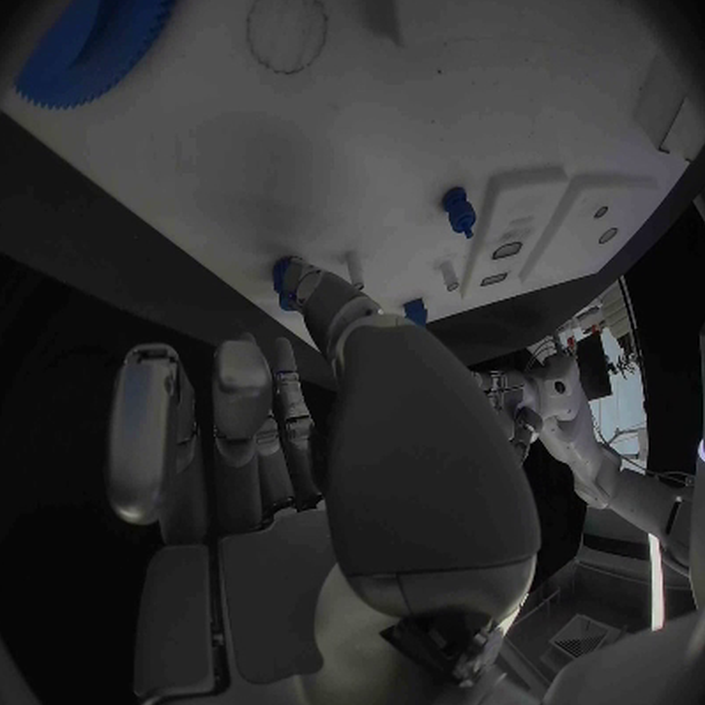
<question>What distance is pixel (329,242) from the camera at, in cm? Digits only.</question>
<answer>13.0</answer>
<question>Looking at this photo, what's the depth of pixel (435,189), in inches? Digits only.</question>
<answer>4.3</answer>
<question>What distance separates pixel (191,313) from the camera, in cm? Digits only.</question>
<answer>16.2</answer>
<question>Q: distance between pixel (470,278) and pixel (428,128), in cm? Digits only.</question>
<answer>12.1</answer>
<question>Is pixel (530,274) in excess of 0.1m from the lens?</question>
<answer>Yes</answer>
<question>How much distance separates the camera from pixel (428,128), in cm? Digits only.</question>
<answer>7.9</answer>
